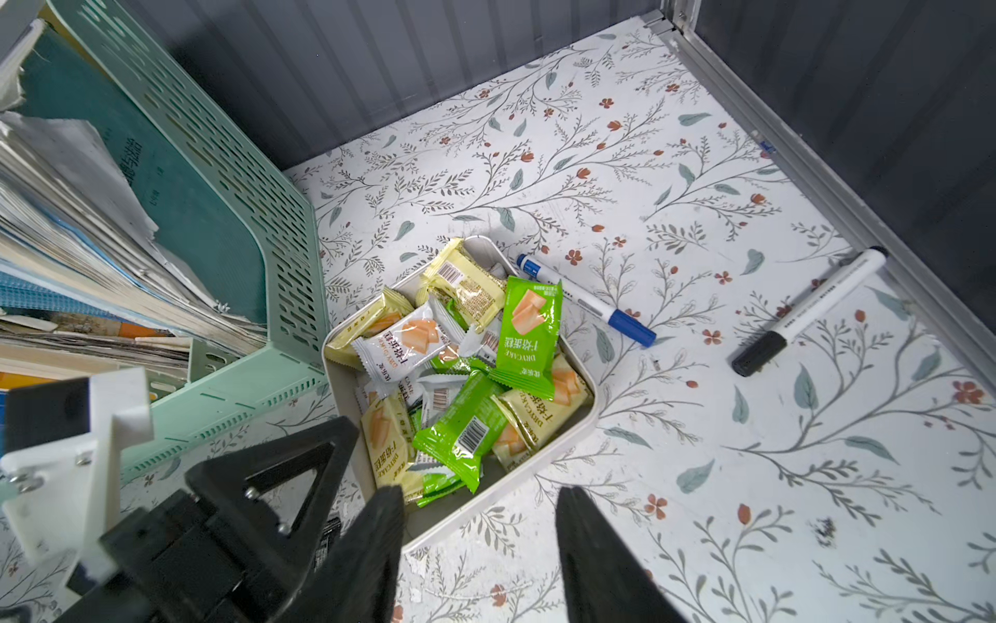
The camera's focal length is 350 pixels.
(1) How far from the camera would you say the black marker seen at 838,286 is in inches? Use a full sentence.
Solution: The image puts the black marker seen at 838,286 at a depth of 10.6 in.
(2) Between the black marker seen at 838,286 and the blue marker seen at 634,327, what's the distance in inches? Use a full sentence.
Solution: As the crow flies, the black marker seen at 838,286 to the blue marker seen at 634,327 is 6.0 in.
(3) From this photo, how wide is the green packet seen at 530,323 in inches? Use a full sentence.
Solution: A grasp on the green packet seen at 530,323 requires a jaw opening of about 1.7 in.
